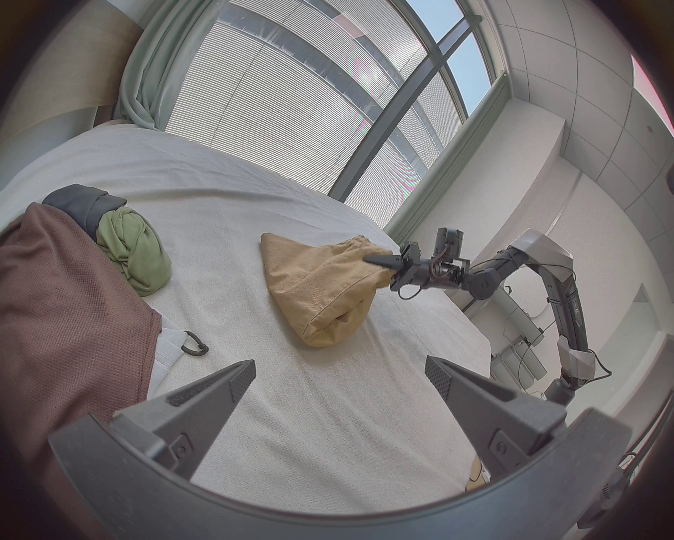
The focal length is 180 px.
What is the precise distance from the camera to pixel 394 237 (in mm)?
2015

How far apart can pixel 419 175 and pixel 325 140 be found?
1100 mm

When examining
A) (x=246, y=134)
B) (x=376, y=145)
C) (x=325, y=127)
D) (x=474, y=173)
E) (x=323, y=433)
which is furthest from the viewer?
(x=474, y=173)

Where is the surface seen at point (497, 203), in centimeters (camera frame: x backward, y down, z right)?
(-148.5, -71.9, 173.5)

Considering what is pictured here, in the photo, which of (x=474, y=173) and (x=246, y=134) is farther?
(x=474, y=173)

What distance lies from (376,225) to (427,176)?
0.85 m

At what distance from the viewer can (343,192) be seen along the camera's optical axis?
56.43 inches

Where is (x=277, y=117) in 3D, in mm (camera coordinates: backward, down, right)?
(-875, -929, -356)

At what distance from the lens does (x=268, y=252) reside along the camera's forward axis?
0.33 metres

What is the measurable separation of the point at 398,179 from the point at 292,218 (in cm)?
148.1

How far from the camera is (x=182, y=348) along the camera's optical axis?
14.4 centimetres

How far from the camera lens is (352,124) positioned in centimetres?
113.0

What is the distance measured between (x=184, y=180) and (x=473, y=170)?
2569mm

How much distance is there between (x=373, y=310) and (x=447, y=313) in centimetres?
53.3

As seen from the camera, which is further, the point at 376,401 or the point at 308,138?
the point at 308,138

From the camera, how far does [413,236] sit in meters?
2.12

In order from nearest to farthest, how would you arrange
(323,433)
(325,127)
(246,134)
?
(323,433) < (246,134) < (325,127)

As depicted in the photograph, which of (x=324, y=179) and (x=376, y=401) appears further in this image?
(x=324, y=179)

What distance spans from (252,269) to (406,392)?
342 mm

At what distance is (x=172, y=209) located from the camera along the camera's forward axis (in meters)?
0.27

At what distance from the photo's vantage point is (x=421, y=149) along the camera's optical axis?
1.45 m

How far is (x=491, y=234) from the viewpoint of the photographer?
1.53 metres

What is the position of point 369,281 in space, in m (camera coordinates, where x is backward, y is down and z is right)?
(-0.280, 0.016, 0.052)
